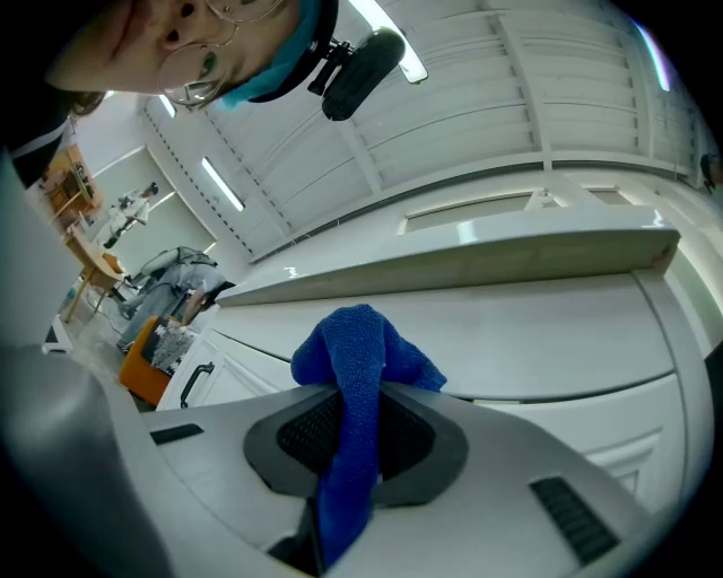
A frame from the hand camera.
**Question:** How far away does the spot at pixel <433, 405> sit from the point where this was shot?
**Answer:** Approx. 6.4 centimetres

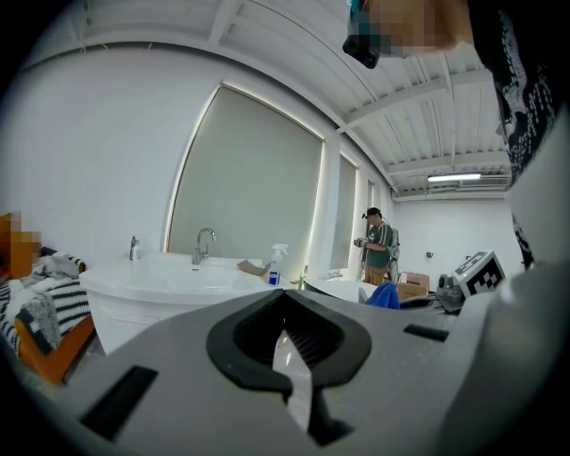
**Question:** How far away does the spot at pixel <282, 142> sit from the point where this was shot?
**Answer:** Approx. 145.6 centimetres

